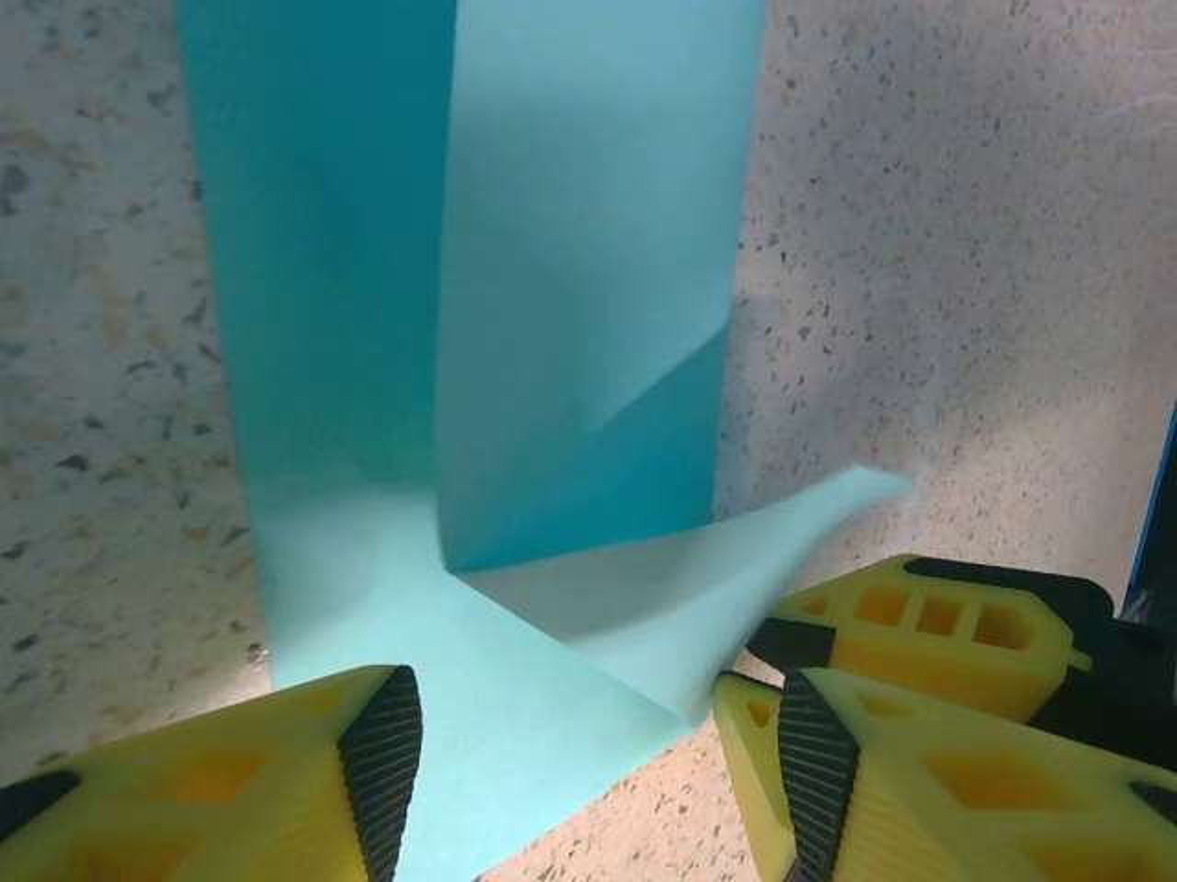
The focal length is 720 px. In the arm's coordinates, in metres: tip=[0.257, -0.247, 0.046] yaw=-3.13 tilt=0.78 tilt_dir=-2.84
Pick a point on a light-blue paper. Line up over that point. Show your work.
Light-blue paper: pixel (491, 395)
Going straight down, the gripper lands at: (446, 601)
Gap right in the image ≈ 0.009 m
Gap up in the image ≈ 0.034 m
Image right, in the arm's axes = (cos(yaw), sin(yaw)) = (cos(-3.13), sin(-3.13)) = (-1.000, -0.012)
Image up, in the arm's axes = (-sin(yaw), cos(yaw)) = (0.012, -1.000)
Move = gap right · image right + gap up · image up = 0.009 · (-1.000, -0.012) + 0.034 · (0.012, -1.000) = (-0.009, -0.034) m
Goal = tip + move = (0.257, -0.247) + (-0.009, -0.034) = (0.248, -0.281) m
Length of the move = √((-0.009)² + (-0.034)²) = 0.035 m
Lined up already (within 0.02 m)? 0.035 ≥ 0.02, so no
